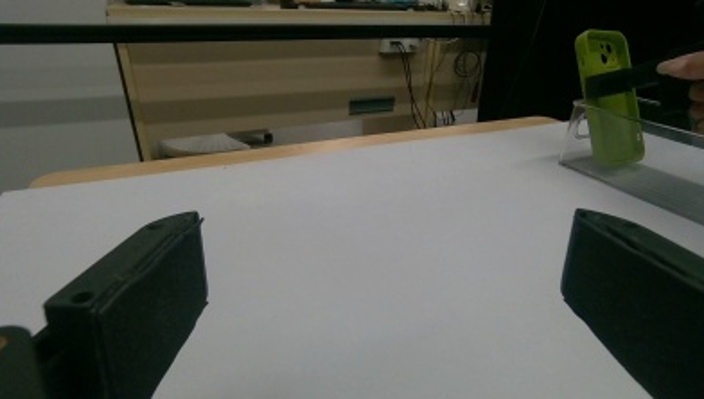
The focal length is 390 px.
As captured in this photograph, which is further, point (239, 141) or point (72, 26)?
point (239, 141)

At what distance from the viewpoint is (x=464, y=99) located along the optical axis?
1.819m

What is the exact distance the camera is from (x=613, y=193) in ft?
1.314

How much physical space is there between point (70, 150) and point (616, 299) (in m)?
1.503

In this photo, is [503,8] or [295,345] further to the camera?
[503,8]

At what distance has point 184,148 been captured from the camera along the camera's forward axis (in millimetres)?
1589

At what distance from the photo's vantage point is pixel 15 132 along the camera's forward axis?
114.0cm

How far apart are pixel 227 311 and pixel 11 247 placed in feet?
0.607

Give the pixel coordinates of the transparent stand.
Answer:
(652,177)

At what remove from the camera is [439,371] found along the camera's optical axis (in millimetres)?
199

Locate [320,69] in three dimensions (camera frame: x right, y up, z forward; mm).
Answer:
(-120, 494, 1480)

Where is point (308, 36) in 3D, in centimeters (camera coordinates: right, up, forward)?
(-12.4, 45.8, 109.6)

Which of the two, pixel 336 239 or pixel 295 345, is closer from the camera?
pixel 295 345

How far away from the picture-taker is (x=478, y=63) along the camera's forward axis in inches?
69.27

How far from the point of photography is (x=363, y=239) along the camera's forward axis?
30.7 centimetres

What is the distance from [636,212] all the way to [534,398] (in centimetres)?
26.2

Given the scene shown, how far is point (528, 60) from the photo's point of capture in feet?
4.467

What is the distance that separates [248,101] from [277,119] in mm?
131
